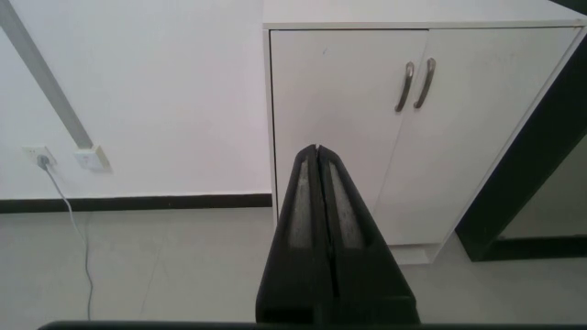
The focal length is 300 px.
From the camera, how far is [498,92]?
0.508m

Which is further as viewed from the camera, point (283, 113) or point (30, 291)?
point (30, 291)

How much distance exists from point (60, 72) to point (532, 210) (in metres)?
1.220

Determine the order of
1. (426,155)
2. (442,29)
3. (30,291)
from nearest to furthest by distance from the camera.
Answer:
1. (442,29)
2. (426,155)
3. (30,291)

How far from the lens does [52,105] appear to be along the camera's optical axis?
0.751m

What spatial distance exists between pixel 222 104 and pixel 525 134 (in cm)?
74.7

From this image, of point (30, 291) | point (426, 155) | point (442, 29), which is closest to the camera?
point (442, 29)

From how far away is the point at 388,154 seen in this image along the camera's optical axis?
22.99 inches

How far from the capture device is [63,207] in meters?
1.046

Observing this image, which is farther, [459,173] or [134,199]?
[134,199]

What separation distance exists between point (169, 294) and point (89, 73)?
2.060 feet

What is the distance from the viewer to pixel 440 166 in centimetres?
62.6

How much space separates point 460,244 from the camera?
1.005 meters

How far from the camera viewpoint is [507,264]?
0.961 m

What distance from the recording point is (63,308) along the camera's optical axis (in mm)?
849

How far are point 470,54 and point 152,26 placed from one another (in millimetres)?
623

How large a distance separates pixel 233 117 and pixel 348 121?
1.306ft

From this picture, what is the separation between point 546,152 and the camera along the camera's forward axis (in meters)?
0.661

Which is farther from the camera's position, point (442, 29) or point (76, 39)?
point (76, 39)

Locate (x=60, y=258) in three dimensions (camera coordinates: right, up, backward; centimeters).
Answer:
(-73.4, -28.5, -94.8)

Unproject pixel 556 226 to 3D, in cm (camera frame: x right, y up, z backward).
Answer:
(75.8, -16.8, -85.4)

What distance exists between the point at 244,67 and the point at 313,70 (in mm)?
325

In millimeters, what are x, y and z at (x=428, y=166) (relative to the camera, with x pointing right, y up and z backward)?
(285, 4, -624)
